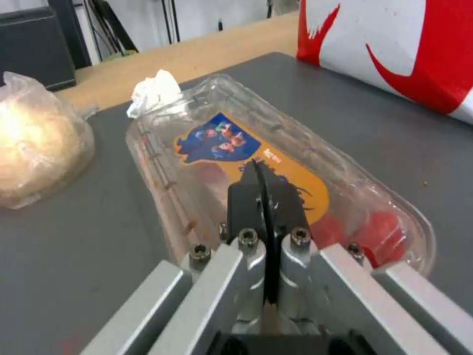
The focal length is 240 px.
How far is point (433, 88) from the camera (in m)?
0.220
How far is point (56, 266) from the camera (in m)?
0.159
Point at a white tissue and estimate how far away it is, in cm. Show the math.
Location: (153, 92)
Opposite edges: (132, 102), (175, 81)
Size in the image = sqrt((175 - 132)**2 + (102 - 81)**2) = 48 px
True size ~ 5.3 cm
Distance = focal length * true size / size in the image = 240 * 5.3 / 48 = 26.5 cm
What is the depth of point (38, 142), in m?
0.203
